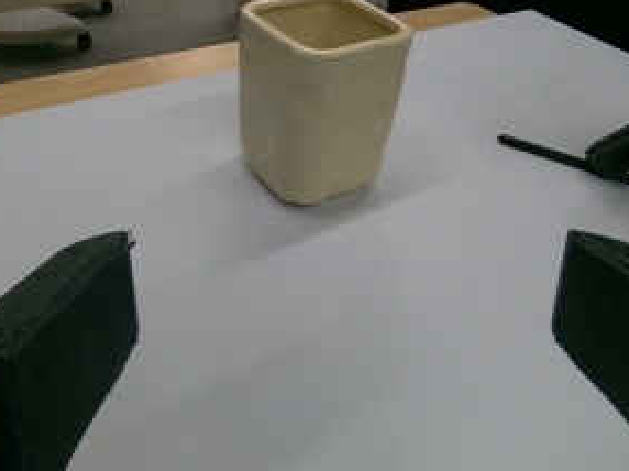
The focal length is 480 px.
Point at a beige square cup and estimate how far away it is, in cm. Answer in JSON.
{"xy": [293, 130], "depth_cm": 27.1}
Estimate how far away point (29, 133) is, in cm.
35.0
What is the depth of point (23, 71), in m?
1.637
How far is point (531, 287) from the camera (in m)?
0.280
